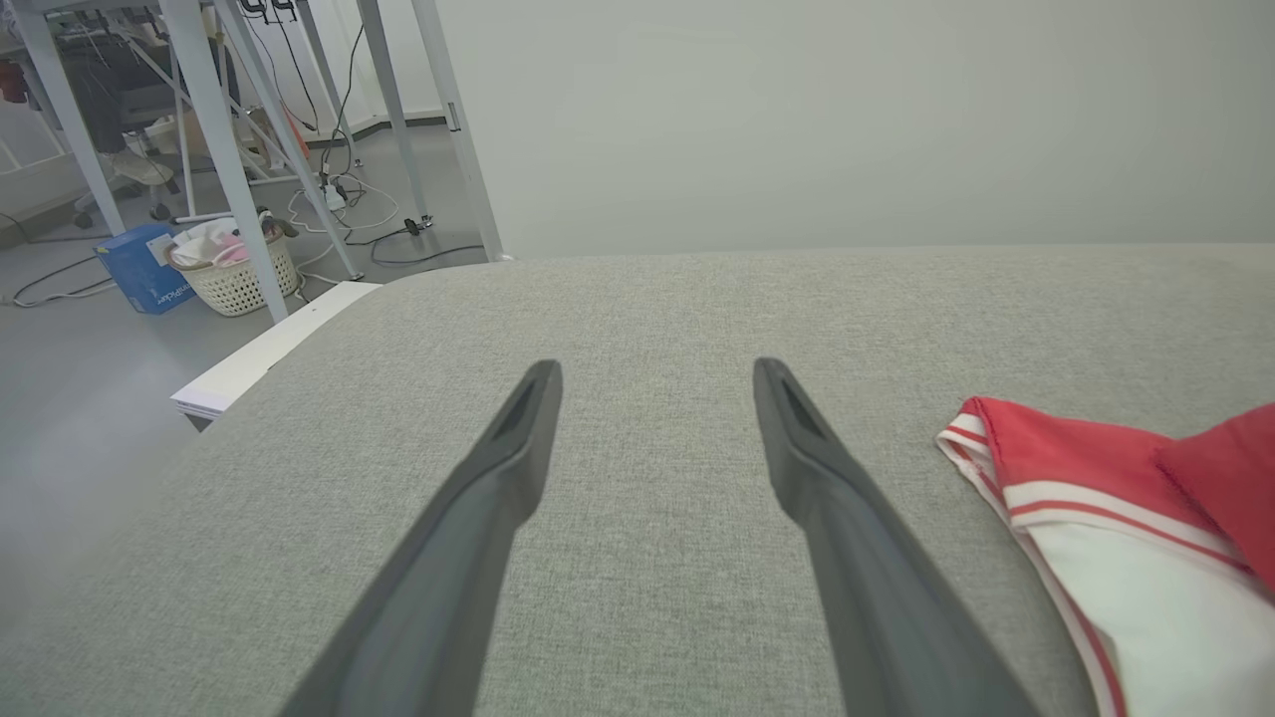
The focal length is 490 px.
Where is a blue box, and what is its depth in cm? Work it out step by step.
Position in the image: (156, 290)
Endpoints: (129, 231), (163, 312)
Size in the image = √((163 − 129)² + (312 − 231)²) = 88 px
Physical size ≈ 23.1 cm
Depth = focal length × physical size / size in the image = 490 × 23.1 / 88 = 128.6 cm
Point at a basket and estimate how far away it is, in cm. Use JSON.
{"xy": [227, 287], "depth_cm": 117.5}
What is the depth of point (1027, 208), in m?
0.558
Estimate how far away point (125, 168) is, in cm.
200.8
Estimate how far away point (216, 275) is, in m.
1.154
